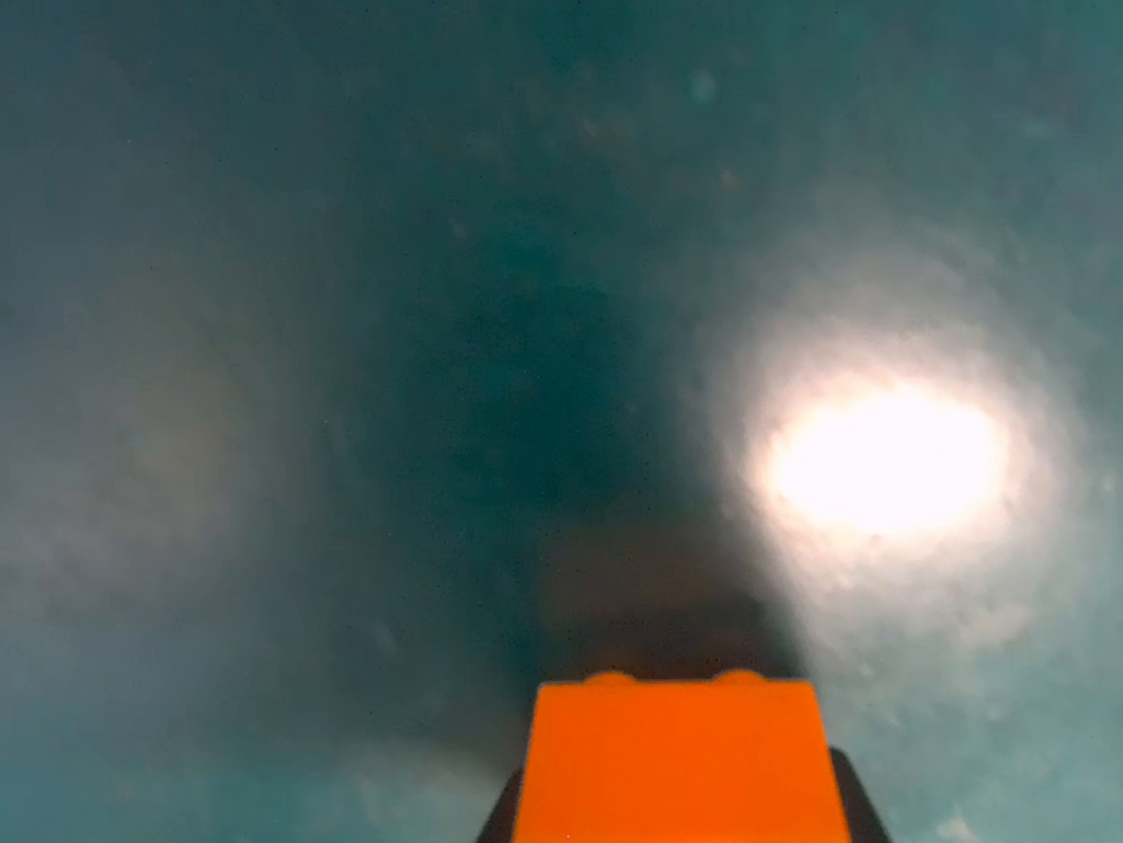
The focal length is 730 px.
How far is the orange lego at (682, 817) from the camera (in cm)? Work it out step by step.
Real size ≈ 3.2 cm
Endpoints: (516, 817), (845, 817)
Apparent size = 845 - 516 = 329 px
Distance from the camera = focal length × real size / apparent size = 730 × 3.2 / 329 = 7.1 cm
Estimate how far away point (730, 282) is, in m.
0.074
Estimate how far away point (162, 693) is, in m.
0.087
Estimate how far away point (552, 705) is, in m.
0.081
